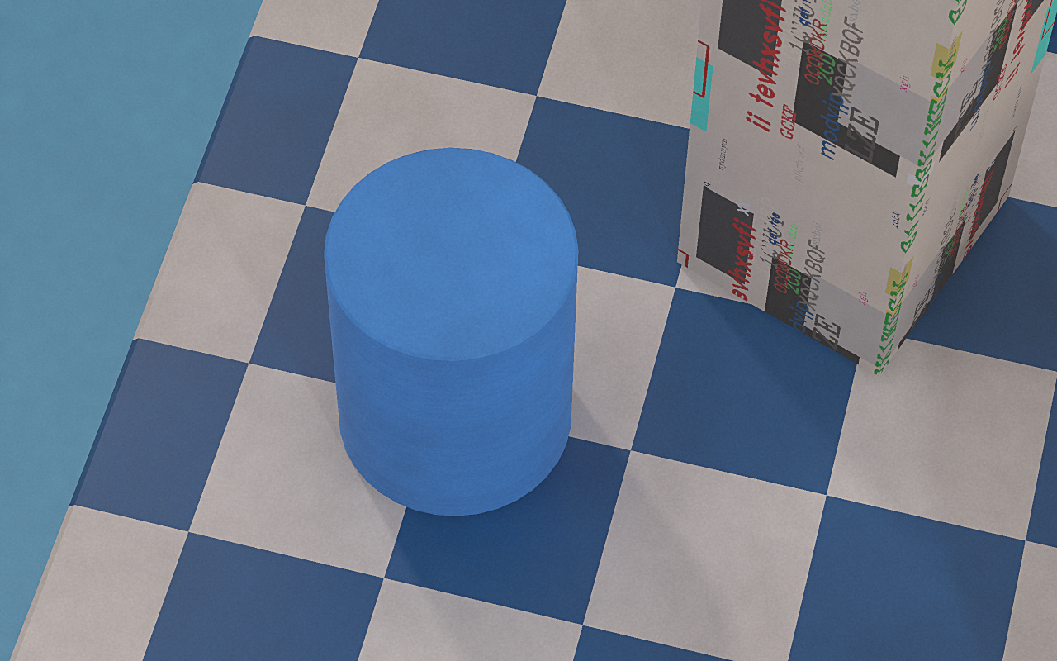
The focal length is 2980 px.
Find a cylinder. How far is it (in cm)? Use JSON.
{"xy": [452, 329], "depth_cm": 71.5}
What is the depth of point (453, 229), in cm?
73.0
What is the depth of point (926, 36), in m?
0.68
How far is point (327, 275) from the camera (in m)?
0.72
